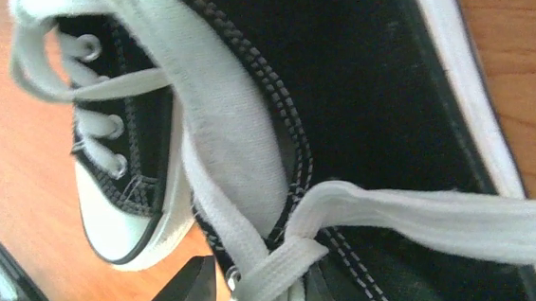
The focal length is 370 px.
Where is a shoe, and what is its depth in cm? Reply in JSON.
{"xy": [347, 161], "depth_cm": 10.0}
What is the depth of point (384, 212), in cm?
8.8
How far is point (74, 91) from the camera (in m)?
0.141
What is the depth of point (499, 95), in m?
0.095
